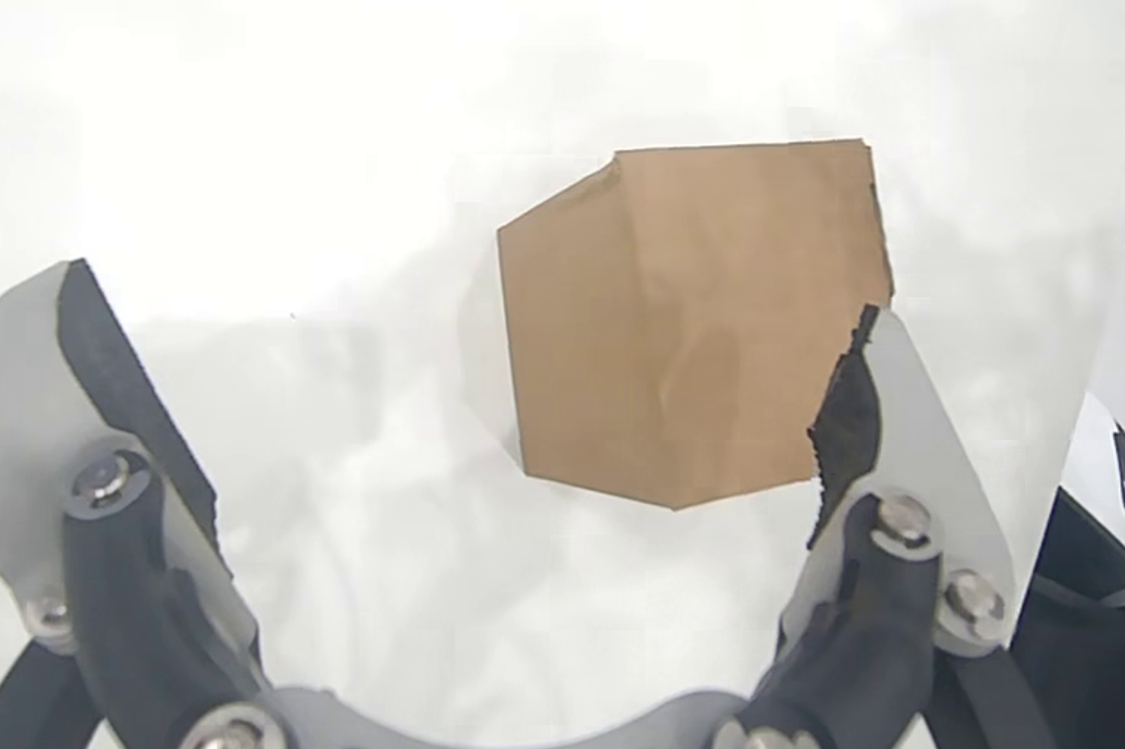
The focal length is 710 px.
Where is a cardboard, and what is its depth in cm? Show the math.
Position in the image: (685, 297)
Endpoints: (681, 149), (721, 496)
Apparent size = √((721 - 681)² + (496 - 149)²) = 349 px
Real size ≈ 8.0 cm
Distance = focal length · real size / apparent size = 710 · 8.0 / 349 = 16.3 cm
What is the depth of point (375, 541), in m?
0.206
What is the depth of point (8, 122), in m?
0.185
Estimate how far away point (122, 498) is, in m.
0.074
